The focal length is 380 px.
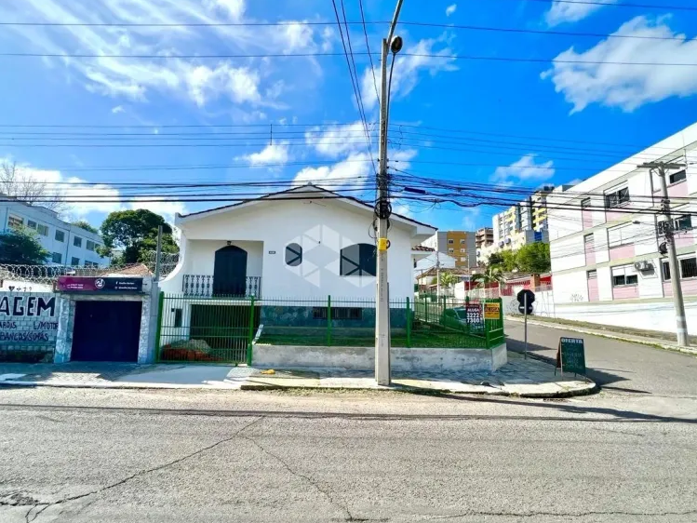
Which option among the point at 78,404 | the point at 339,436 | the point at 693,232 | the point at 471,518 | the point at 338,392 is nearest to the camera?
the point at 471,518

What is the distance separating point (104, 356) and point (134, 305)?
1.95m

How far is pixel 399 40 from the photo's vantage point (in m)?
9.87

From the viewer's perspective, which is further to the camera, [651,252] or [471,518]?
[651,252]

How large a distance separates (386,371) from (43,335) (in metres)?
10.7

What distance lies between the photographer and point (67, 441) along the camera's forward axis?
16.4ft

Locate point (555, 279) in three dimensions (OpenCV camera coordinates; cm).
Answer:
(1760, 154, 3366)

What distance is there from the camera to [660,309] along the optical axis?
2407cm

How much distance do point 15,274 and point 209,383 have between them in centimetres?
751

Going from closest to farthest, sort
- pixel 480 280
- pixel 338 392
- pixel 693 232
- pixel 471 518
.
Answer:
pixel 471 518
pixel 338 392
pixel 693 232
pixel 480 280

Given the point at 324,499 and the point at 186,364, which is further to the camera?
the point at 186,364

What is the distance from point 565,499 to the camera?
393cm

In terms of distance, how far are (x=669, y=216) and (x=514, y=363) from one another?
491 inches

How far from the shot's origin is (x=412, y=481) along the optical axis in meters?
4.22

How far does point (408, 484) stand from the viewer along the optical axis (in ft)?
13.6

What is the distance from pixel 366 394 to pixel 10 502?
6840 mm

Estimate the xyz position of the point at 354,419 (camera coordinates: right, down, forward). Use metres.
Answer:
(0.08, 2.76, 6.75)

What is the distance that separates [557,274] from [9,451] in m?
36.1

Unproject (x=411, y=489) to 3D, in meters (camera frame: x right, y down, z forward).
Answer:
(0.64, 2.36, 4.01)

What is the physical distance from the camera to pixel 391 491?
396cm

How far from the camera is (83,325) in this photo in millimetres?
12296

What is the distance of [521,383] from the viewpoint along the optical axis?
34.6 ft

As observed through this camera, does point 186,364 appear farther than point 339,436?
Yes
